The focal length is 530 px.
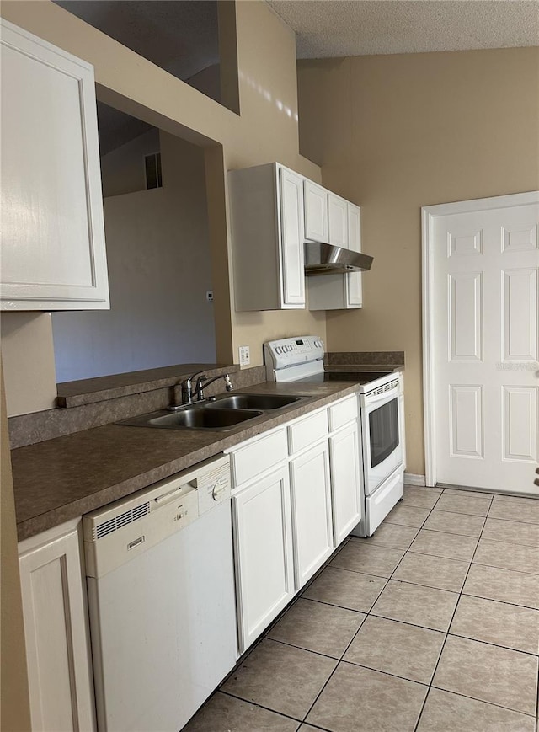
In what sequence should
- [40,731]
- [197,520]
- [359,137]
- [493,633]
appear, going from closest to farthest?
[40,731] < [197,520] < [493,633] < [359,137]

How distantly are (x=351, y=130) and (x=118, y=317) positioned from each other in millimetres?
2895

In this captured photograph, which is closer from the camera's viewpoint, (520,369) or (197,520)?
(197,520)

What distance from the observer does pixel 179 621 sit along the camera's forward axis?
1.57 metres

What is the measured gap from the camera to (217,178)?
299cm

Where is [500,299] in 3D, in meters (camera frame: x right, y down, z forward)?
(1.61, -0.46, 3.70)

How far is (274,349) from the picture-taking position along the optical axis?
3373 millimetres

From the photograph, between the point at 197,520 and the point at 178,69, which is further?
the point at 178,69

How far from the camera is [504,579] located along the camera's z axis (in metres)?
2.63

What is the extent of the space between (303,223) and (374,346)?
137cm

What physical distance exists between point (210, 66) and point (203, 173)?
0.98 meters

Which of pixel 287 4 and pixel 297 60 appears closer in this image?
pixel 287 4

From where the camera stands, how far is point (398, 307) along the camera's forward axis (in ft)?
13.2

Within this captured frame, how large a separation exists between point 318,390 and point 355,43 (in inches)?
101

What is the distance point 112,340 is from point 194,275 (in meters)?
1.21

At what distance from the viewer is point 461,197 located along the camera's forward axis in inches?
147

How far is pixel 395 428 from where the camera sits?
145 inches

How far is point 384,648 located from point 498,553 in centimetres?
110

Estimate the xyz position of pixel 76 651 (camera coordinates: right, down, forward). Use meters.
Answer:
(-0.46, 0.68, 1.26)

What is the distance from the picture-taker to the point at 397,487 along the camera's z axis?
3.69m

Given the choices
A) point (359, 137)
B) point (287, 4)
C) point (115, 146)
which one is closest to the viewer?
point (287, 4)

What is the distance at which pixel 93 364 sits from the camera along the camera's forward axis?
5.64 metres

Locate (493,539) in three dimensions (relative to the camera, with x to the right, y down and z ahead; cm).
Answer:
(130, 101, 308)
